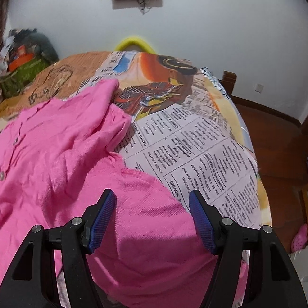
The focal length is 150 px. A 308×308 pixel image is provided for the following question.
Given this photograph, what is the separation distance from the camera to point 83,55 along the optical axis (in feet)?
1.718

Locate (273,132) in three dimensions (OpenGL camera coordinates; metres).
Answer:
(1.215, 0.228, -1.111)

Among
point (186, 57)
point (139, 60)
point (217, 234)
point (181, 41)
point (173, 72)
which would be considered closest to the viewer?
point (217, 234)

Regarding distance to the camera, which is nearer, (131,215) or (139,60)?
(131,215)

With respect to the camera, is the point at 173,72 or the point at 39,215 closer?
the point at 39,215

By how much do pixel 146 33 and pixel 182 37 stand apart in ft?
0.979

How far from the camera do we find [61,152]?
0.456 feet

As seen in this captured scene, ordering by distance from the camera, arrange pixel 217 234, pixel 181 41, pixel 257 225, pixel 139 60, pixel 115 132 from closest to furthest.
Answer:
pixel 217 234
pixel 257 225
pixel 115 132
pixel 139 60
pixel 181 41

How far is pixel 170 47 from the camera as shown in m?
1.017

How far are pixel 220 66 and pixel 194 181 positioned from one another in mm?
1377

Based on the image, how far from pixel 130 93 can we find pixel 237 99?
147.1cm

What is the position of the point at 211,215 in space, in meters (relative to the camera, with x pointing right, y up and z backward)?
(0.035, -0.037, -0.080)

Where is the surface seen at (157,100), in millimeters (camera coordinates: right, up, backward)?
(5, 83, -217)

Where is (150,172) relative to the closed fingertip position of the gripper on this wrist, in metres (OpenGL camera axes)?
(-0.001, 0.022, -0.011)

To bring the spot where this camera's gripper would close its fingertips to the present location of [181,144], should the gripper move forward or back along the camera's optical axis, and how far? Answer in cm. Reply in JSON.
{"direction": "forward", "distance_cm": 3.0}

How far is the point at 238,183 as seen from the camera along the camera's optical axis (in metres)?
0.120

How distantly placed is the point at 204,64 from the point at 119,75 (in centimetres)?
106.2

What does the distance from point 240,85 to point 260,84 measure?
0.789 ft

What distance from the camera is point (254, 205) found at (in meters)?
0.106

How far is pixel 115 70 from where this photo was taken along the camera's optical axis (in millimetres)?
418

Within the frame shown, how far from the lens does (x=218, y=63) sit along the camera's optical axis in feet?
3.436

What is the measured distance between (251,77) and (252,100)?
27.9 centimetres

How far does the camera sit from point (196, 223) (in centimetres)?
9.5

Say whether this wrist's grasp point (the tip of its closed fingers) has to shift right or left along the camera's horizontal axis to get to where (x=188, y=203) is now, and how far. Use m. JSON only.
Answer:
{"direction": "right", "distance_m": 0.030}

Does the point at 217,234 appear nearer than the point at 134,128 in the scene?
Yes

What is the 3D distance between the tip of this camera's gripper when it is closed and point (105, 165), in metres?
0.054

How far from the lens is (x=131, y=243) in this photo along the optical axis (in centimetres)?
9.3
